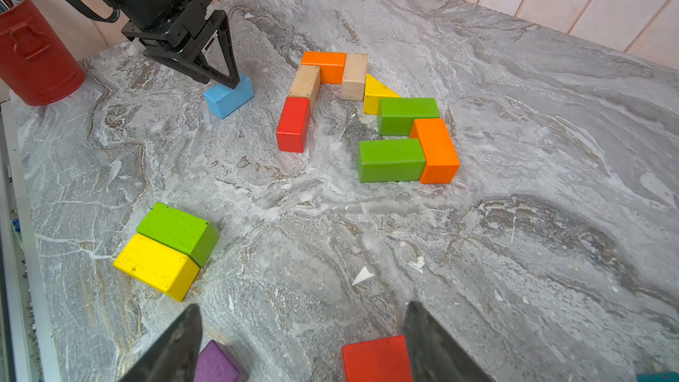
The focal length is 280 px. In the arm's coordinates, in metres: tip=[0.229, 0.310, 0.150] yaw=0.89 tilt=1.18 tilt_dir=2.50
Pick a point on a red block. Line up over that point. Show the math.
Red block: at (294, 119)
Spot straight below the gripper: (321, 372)
Offset right in the image ≈ -0.023 m
Offset up in the image ≈ 0.214 m
Image right, in the arm's axes = (cos(yaw), sin(yaw)) = (cos(0.89), sin(0.89)) = (0.629, 0.777)
Image up, in the arm's axes = (-sin(yaw), cos(yaw)) = (-0.777, 0.629)
Move = offset right × image right + offset up × image up = -0.023 × (0.629, 0.777) + 0.214 × (-0.777, 0.629) = (-0.181, 0.117) m
Goal = tip + move = (0.229, 0.310) + (-0.181, 0.117) = (0.048, 0.427) m
Length of the move = √((-0.181)² + 0.117²) = 0.216 m
Lined up to begin with (within 0.02 m)? 0.216 ≥ 0.02, so no
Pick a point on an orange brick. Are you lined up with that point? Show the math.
Orange brick: at (429, 129)
Spot straight below the gripper: (321, 372)
Offset right in the image ≈ 0.117 m
Offset up in the image ≈ 0.189 m
Image right, in the arm's axes = (cos(yaw), sin(yaw)) = (cos(0.89), sin(0.89)) = (0.629, 0.777)
Image up, in the arm's axes = (-sin(yaw), cos(yaw)) = (-0.777, 0.629)
Move = offset right × image right + offset up × image up = 0.117 × (0.629, 0.777) + 0.189 × (-0.777, 0.629) = (-0.073, 0.210) m
Goal = tip + move = (0.229, 0.310) + (-0.073, 0.210) = (0.156, 0.520) m
Length of the move = √((-0.073)² + 0.210²) = 0.222 m
Lined up (within 0.02 m)? 0.222 ≥ 0.02, so no
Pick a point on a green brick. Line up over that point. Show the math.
Green brick: at (173, 227)
Spot straight below the gripper: (321, 372)
Offset right in the image ≈ -0.125 m
Offset up in the image ≈ 0.092 m
Image right, in the arm's axes = (cos(yaw), sin(yaw)) = (cos(0.89), sin(0.89)) = (0.629, 0.777)
Image up, in the arm's axes = (-sin(yaw), cos(yaw)) = (-0.777, 0.629)
Move = offset right × image right + offset up × image up = -0.125 × (0.629, 0.777) + 0.092 × (-0.777, 0.629) = (-0.150, -0.039) m
Goal = tip + move = (0.229, 0.310) + (-0.150, -0.039) = (0.079, 0.271) m
Length of the move = √((-0.150)² + (-0.039)²) = 0.155 m
Lined up to begin with (within 0.02 m)? 0.155 ≥ 0.02, so no
